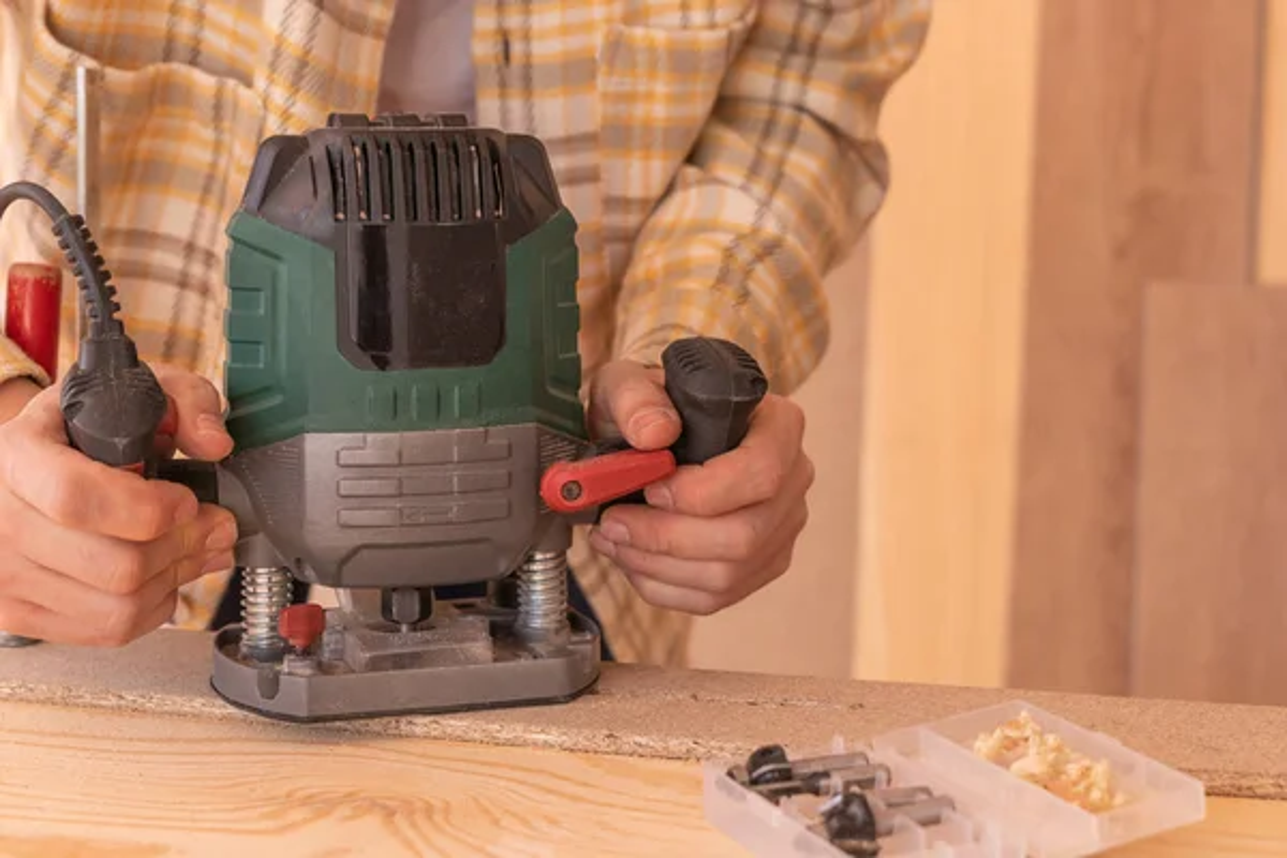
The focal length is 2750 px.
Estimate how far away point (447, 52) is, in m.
1.44
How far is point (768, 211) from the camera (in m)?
1.44
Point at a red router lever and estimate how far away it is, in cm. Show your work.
Position in the image: (603, 479)
Edge pixels: (541, 494), (674, 460)
Apparent size = √((674 − 541)² + (494 − 460)²) = 137 px
Real size ≈ 5.7 cm
Depth = focal length × real size / apparent size = 2750 × 5.7 / 137 = 114.4 cm
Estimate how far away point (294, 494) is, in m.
1.12
